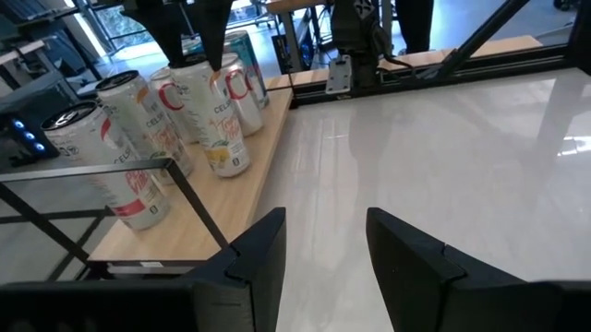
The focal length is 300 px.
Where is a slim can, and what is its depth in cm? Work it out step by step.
Position in the image: (243, 97)
Opposite edges: (227, 54), (255, 132)
Apparent size = √((255 - 227)² + (132 - 54)²) = 83 px
Physical size ≈ 12.6 cm
Distance from the camera = focal length · physical size / apparent size = 300 · 12.6 / 83 = 45.5 cm
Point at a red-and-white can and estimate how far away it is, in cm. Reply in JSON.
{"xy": [162, 86], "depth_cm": 44.9}
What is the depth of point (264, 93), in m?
0.560
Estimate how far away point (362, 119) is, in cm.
54.7
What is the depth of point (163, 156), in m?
0.409
